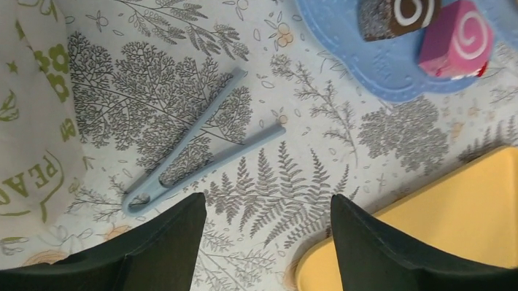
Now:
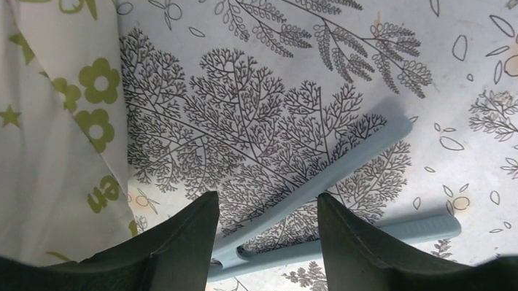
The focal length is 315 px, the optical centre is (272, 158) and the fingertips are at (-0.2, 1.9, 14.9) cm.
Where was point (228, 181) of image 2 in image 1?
[146, 130]
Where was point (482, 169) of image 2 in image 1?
[286, 97]
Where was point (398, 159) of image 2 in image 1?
[244, 97]
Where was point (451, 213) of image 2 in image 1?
[280, 126]
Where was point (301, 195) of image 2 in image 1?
[196, 130]
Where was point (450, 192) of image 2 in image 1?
[276, 113]
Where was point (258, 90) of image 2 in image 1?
[159, 65]
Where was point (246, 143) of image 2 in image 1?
[155, 100]
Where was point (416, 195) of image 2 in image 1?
[259, 118]
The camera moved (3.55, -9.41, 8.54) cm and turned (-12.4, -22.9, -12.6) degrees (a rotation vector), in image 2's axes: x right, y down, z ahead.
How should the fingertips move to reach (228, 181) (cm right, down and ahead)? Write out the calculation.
Same point in image 1: (146, 130)
Lens distortion: small
Corrected for the turn = (146, 130) rotated by (12.4, 22.9, 12.6) degrees = (291, 50)
Disparity in y = 50 - 181 = -131 px
Pixels from centre = 50 - 158 = -108 px
Depth = (focal length * move down - pixels from centre * move ahead) / disparity = (315 * (-9.41) - (-108) * 8.54) / (-131) = (-2964.15 - (-922.32)) / (-131) = -2041.83 / (-131) = 15.6 cm
Right of the camera = (x - centre x) * depth / focal length = (228 - 272) * 15.6 / 315 = -2.2 cm
Down from the camera = (y - centre y) * depth / focal length = (181 - 158) * 15.6 / 315 = 1.1 cm
From the fingertips = (right, down, depth) - fingertips = (-2.2, 1.1, 15.6) - (-0.2, 1.9, 14.9) = (-2.0, -0.8, 0.7) cm
Would the fingertips close on that exact spot? maybe
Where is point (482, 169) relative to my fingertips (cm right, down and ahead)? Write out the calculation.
Same point in image 1: (286, 97)
Lens distortion: small
Corrected for the turn = (286, 97) rotated by (12.4, 22.9, 12.6) degrees = (453, 31)
Disparity in y = 31 - 169 = -138 px
Pixels from centre = 31 - 158 = -127 px
Depth = (focal length * move down - pixels from centre * move ahead) / disparity = (315 * (-9.41) - (-127) * 8.54) / (-138) = (-2964.15 - (-1084.58)) / (-138) = -1879.57 / (-138) = 13.6 cm
Right of the camera = (x - centre x) * depth / focal length = (482 - 272) * 13.6 / 315 = 9.1 cm
Down from the camera = (y - centre y) * depth / focal length = (169 - 158) * 13.6 / 315 = 0.5 cm
From the fingertips = (right, down, depth) - fingertips = (9.1, 0.5, 13.6) - (-0.2, 1.9, 14.9) = (9.3, -1.4, -1.3) cm
Would the fingertips close on that exact spot? no
